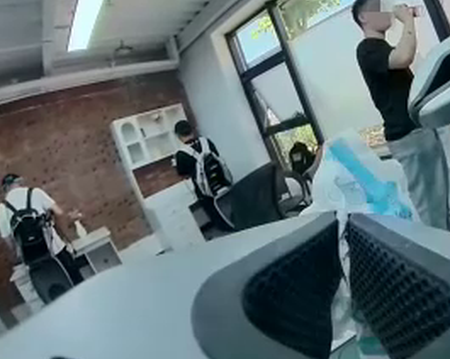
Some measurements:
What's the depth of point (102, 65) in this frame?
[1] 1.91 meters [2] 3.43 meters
2
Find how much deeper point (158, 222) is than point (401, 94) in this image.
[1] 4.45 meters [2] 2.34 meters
2
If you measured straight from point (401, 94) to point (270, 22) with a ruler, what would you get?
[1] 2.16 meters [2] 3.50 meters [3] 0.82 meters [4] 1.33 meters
1
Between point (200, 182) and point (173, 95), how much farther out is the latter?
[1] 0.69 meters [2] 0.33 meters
1
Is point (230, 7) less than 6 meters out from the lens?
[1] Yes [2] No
1
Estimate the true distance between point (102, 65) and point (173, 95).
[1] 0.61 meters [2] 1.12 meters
2
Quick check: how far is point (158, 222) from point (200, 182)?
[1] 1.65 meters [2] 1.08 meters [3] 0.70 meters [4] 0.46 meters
3
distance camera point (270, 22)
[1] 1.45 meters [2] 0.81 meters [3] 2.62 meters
3
